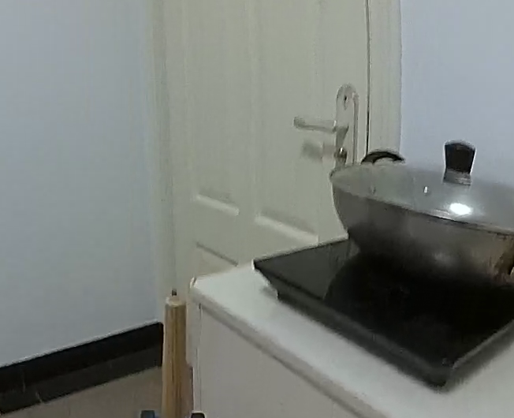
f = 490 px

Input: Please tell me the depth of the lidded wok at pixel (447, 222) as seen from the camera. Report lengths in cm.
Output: 44.4
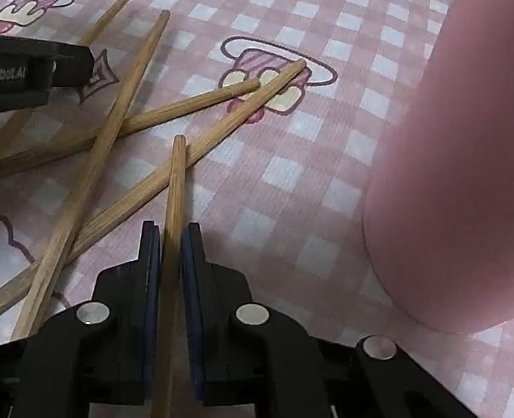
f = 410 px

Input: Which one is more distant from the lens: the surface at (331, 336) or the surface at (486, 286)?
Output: surface at (331, 336)
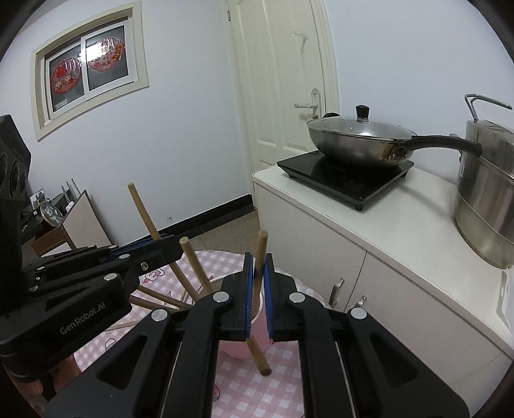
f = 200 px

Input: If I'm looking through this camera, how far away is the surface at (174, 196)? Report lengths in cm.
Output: 156.3
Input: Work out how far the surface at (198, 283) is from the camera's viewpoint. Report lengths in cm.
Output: 35.5
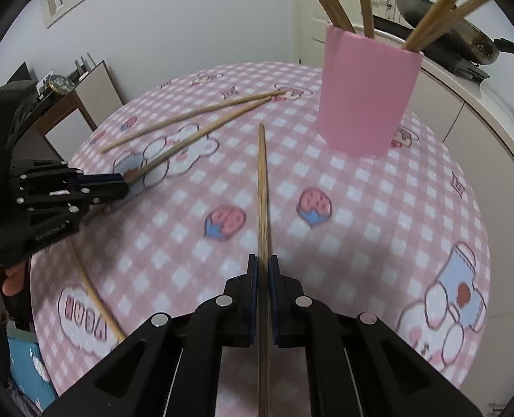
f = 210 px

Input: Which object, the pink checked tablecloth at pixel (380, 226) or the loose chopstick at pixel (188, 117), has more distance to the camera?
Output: loose chopstick
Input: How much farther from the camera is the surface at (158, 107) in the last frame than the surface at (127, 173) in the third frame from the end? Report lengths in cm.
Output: 10.7
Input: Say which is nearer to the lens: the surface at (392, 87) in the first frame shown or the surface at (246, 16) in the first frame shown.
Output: surface at (392, 87) in the first frame shown
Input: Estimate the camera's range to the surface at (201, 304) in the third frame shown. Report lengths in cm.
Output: 7.2
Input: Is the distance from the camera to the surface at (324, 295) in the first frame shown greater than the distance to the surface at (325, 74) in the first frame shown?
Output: No
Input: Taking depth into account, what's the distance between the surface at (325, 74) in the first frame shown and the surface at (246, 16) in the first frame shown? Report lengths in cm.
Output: 31.9
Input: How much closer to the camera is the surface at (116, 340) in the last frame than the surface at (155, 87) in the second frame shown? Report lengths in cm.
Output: 6.4
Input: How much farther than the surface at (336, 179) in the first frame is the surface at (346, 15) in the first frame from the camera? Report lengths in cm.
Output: 36.3
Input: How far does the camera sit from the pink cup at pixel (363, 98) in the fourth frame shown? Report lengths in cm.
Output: 12.2
